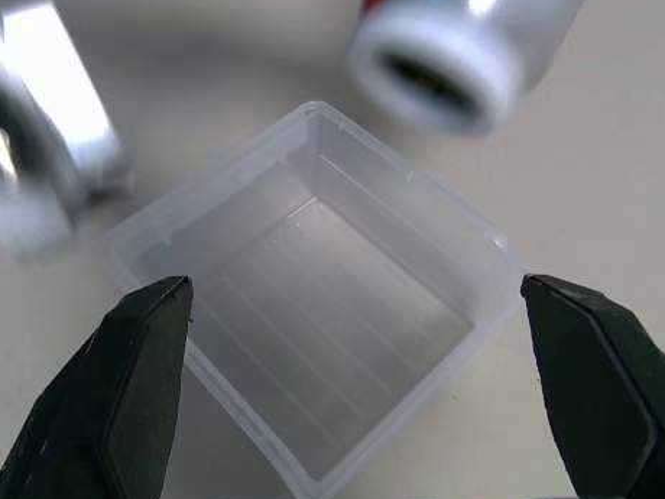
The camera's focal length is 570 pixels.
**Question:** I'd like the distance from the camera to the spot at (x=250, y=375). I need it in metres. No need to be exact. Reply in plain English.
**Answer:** In this image, the depth of the spot at (x=250, y=375) is roughly 0.20 m.

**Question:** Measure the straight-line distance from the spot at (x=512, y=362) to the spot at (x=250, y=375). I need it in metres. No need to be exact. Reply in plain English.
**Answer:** The straight-line distance between the spot at (x=512, y=362) and the spot at (x=250, y=375) is 0.09 m.

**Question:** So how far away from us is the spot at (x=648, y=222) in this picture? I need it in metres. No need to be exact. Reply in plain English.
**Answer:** In camera coordinates, the spot at (x=648, y=222) has a depth of 0.25 m.

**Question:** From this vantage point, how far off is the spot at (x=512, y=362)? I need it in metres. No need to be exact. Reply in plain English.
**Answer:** The depth of the spot at (x=512, y=362) is 0.21 m.

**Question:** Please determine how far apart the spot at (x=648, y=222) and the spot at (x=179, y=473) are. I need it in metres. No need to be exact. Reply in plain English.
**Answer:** The distance from the spot at (x=648, y=222) to the spot at (x=179, y=473) is 0.22 m.

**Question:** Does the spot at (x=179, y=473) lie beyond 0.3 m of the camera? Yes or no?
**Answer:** No.

